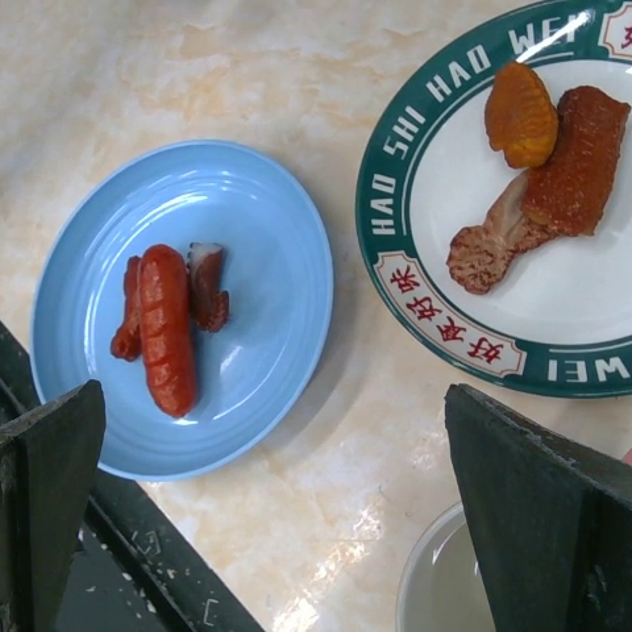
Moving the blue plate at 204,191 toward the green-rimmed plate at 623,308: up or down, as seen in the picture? down
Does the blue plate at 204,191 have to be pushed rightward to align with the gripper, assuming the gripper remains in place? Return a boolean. true
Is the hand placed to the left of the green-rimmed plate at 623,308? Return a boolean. true
